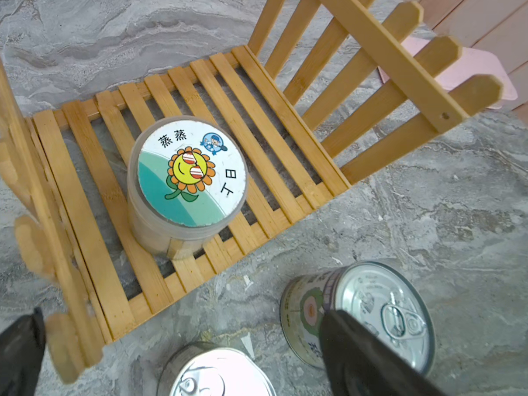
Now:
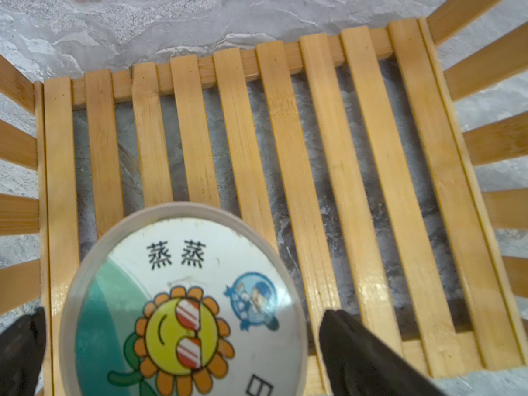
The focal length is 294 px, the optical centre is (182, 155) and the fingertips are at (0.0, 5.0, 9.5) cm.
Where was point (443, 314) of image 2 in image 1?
[307, 177]
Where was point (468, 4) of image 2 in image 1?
[260, 32]
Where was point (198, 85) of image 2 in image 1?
[141, 98]
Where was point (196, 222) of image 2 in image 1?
[175, 123]
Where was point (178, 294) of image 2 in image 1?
[181, 152]
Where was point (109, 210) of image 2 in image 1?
[108, 186]
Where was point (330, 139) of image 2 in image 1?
[224, 109]
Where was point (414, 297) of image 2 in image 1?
[293, 177]
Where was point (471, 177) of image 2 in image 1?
[294, 111]
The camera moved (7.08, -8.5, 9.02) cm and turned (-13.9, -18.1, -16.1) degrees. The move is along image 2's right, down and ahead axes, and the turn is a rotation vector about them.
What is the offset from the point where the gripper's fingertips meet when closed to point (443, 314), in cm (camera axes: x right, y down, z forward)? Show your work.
Match in image 1: (307, 177)
Lens distortion: small
Corrected for the turn = (307, 177) rotated by (13.9, 18.1, 16.1) degrees = (433, 159)
Parallax in y = 159 - 314 = -155 px
Pixels from centre = 159 - 155 = 4 px
Depth = (focal length * move down - pixels from centre * move ahead) / parallax = (294 * (-8.5) - 4 * 9.02) / (-155) = (-2499 - 36.08) / (-155) = -2535.08 / (-155) = 16.4 cm
Right of the camera ~ 14.6 cm
Down from the camera ~ 8.3 cm
From the fingertips = (right, down, depth) - fingertips = (14.6, 8.3, 16.4) - (0.0, 5.0, 9.5) = (14.6, 3.3, 6.9) cm
Is that point where the fingertips would close? no
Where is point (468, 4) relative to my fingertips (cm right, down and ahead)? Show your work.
Match in image 1: (260, 32)
Lens distortion: small, but non-square pixels can throw off triangulation
Depth ~ 17.2 cm
Right of the camera ~ 16.8 cm
Down from the camera ~ -8.3 cm
From the fingertips = (right, down, depth) - fingertips = (16.8, -8.3, 17.2) - (0.0, 5.0, 9.5) = (16.8, -13.3, 7.7) cm
Is that point where the fingertips would close? no
